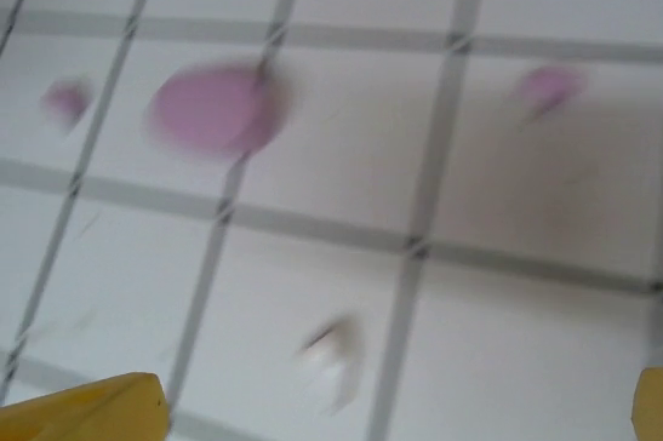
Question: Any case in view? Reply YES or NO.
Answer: YES

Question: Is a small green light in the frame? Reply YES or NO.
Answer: NO

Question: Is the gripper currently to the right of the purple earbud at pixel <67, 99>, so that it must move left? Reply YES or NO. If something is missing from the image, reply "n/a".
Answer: YES

